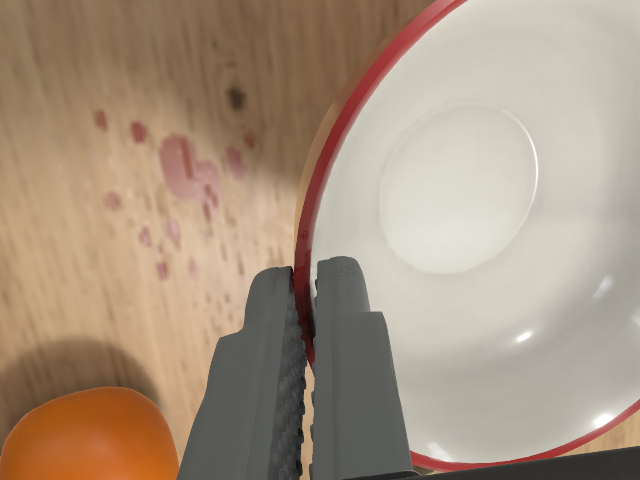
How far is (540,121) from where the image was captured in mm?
200

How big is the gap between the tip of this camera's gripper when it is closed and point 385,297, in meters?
0.055

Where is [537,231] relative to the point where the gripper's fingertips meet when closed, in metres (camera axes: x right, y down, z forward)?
(0.082, -0.018, 0.064)

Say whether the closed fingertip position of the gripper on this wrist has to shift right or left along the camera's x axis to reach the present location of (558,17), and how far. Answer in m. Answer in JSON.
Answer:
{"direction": "right", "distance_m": 0.071}

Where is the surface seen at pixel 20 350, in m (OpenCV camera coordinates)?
(-0.135, 0.050, 0.264)

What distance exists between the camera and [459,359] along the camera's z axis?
0.685ft

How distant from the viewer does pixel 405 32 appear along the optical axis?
0.122 metres

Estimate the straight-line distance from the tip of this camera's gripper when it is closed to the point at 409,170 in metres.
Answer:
0.065

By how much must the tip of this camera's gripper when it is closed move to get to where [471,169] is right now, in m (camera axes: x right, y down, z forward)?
(0.054, -0.039, 0.050)

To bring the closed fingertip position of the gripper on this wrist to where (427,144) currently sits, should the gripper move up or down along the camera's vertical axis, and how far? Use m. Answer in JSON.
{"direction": "up", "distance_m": 0.046}

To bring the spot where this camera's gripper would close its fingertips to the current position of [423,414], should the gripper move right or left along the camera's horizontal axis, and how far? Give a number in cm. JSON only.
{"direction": "right", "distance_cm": 3.4}

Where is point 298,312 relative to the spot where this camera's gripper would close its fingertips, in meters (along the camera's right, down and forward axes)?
(-0.003, 0.003, -0.014)

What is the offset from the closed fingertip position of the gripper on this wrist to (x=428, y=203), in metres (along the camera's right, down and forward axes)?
(0.039, -0.027, 0.049)

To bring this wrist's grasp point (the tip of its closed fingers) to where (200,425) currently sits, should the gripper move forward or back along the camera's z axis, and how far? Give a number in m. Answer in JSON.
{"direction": "back", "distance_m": 0.055}

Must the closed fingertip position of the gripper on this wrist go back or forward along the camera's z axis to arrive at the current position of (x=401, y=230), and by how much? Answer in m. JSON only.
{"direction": "forward", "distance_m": 0.050}

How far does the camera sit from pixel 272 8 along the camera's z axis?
0.809ft

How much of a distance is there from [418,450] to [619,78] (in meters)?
0.131

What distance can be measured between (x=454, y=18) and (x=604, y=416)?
0.133m

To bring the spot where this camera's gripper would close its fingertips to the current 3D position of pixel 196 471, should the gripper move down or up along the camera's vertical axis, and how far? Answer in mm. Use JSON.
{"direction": "down", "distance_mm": 20}

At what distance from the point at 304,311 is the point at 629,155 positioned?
0.134 metres
